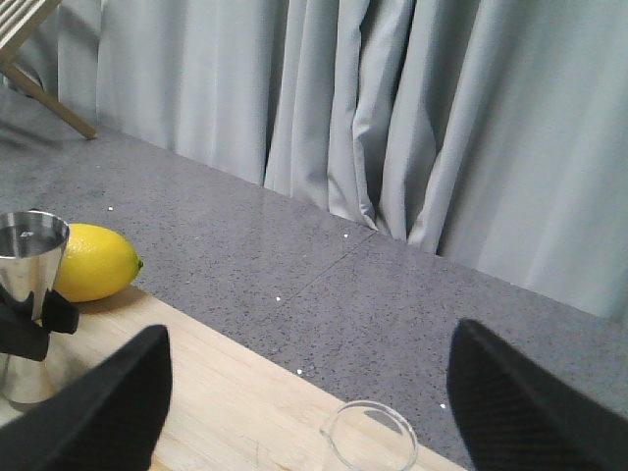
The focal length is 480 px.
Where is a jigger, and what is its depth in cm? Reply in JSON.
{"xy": [33, 235], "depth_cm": 28.7}
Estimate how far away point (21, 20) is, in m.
0.706
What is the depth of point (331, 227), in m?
0.664
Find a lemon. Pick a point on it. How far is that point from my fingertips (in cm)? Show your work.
Where the fingertips would meet: pixel (320, 355), depth ≈ 11.7 cm
Lemon: pixel (101, 262), depth ≈ 38.5 cm
Forward = object depth - fingertip depth = 38.5 - 11.7 = 26.8 cm
Right of the fingertips ≈ -17.2 cm
Down from the fingertips ≈ -0.2 cm
Total distance = sqrt(forward^2 + right^2 + down^2) = sqrt(26.8^2 + (-17.2)^2 + (-0.2)^2) = 31.8 cm
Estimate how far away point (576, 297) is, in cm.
56.8
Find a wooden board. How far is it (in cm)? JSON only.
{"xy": [242, 414], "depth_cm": 33.2}
